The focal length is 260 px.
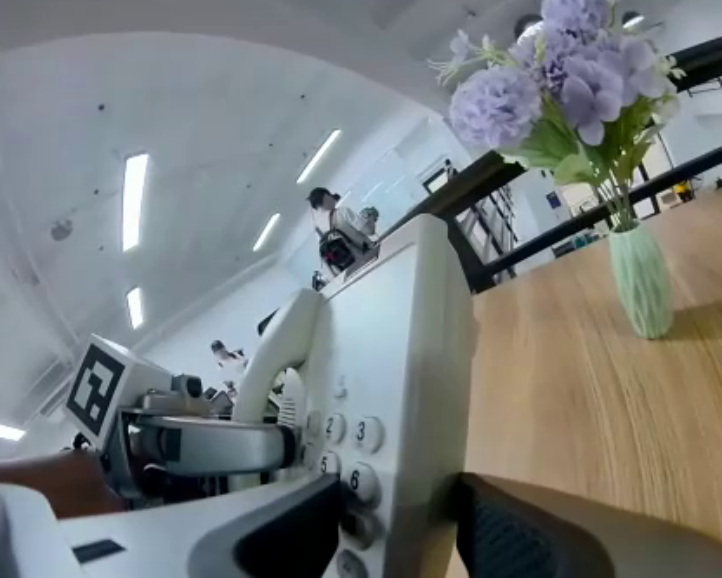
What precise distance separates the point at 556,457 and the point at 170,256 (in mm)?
5818

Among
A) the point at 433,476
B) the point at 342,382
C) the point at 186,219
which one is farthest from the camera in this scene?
the point at 186,219

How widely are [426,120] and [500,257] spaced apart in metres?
4.946

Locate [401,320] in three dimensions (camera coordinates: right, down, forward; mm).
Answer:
(15, 12, 98)

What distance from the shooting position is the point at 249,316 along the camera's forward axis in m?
5.767

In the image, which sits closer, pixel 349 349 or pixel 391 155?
pixel 349 349

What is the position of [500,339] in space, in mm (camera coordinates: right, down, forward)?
(232, 78, 393)

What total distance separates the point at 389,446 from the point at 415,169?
5500 millimetres

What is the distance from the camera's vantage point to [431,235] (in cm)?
10.9

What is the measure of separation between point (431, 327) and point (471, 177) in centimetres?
59.3

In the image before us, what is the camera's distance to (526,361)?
0.998 ft

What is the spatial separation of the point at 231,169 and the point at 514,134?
5.039 metres

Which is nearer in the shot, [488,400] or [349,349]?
[349,349]

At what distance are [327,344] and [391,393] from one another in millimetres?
46

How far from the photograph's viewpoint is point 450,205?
0.617 metres

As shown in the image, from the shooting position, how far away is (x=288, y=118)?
13.444 feet

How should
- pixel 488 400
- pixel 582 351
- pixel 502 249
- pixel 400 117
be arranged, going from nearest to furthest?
pixel 582 351
pixel 488 400
pixel 502 249
pixel 400 117

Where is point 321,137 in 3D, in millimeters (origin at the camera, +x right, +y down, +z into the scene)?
(-763, -2830, 4802)

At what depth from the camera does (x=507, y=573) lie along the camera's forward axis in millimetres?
37

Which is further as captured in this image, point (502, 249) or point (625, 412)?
point (502, 249)

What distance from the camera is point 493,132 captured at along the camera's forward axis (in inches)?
4.69

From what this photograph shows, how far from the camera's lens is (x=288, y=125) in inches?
167.23

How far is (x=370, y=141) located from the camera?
4.997m
